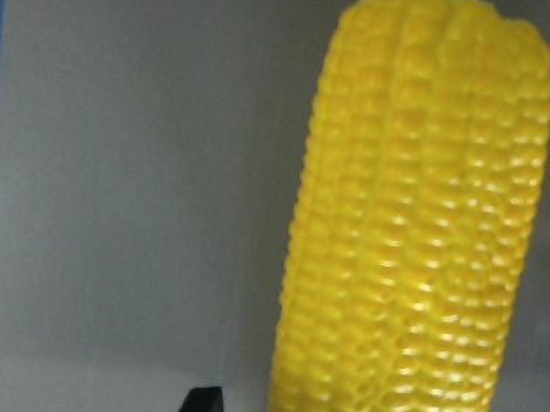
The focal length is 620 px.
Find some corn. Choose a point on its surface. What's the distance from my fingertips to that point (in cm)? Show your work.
Where the fingertips would meet: at (408, 399), depth ≈ 16.0 cm
Corn: at (426, 146), depth ≈ 11.8 cm
Forward = object depth - fingertip depth = 11.8 - 16.0 = -4.2 cm
Right of the fingertips ≈ 0.0 cm
Down from the fingertips ≈ -6.3 cm
Total distance = √(forward² + right² + down²) = √((-4.2)² + 0.0² + (-6.3)²) = 7.6 cm
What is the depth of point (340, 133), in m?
0.124
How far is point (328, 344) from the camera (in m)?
0.124
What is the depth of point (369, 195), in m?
0.121
